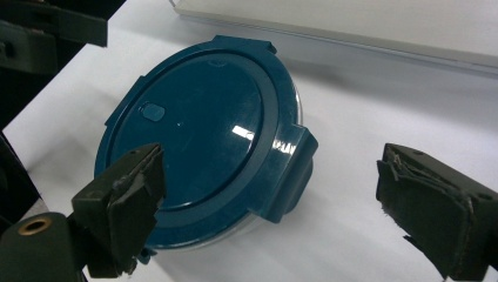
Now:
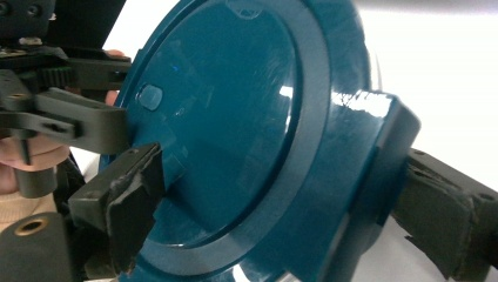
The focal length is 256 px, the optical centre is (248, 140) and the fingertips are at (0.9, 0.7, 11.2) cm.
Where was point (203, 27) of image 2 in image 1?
[198, 72]
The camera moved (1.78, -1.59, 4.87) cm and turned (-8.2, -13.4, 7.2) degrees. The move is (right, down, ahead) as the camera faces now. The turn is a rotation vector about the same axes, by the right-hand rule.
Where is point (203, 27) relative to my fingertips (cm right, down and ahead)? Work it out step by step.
Match in image 1: (198, 72)
Lens distortion: small
With the camera's turn undone = (198, 72) rotated by (8.2, 13.4, -7.2) degrees = (247, 36)
Shift in x = 247 - 203 = 44 px
Pixels from centre = 247 - 248 = -1 px
Depth = (focal length × move right - pixels from centre × move ahead) / shift = (256 × 1.78 - (-1) × 4.87) / 44 = (455.68 - (-4.87)) / 44 = 460.55 / 44 = 10.5 cm
Right of the camera = (x - centre x) × depth / focal length = (203 - 248) × 10.5 / 256 = -1.8 cm
Down from the camera = (y - centre y) × depth / focal length = (27 - 140) × 10.5 / 256 = -4.6 cm
Offset = (right, down, depth) - fingertips = (-1.8, -4.6, 10.5) - (0.9, 0.7, 11.2) = (-2.7, -5.3, -0.7) cm
Would the fingertips close on that exact spot? no
